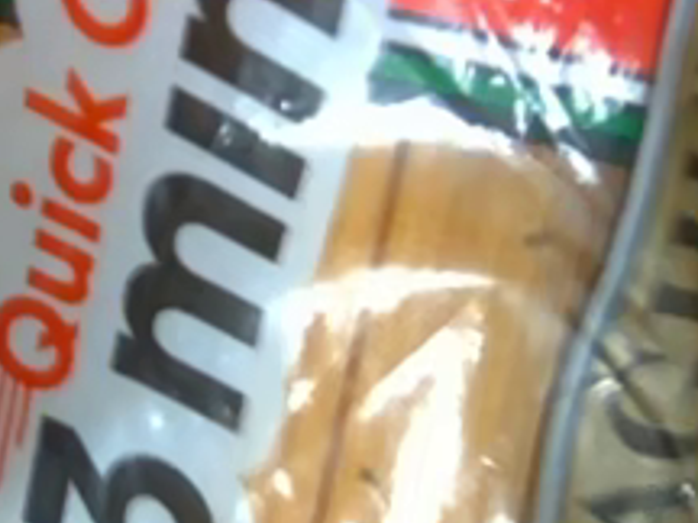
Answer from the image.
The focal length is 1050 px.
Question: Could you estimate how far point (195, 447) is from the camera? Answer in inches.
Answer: Roughly 2.4in.

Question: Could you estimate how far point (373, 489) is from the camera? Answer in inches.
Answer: Roughly 2.5in.

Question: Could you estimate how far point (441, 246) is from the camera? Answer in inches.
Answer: Roughly 2.8in.

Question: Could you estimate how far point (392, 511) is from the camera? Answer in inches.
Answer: Roughly 2.5in.

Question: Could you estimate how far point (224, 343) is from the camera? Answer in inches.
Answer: Roughly 2.5in.

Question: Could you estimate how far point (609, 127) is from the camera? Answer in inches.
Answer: Roughly 3.0in.

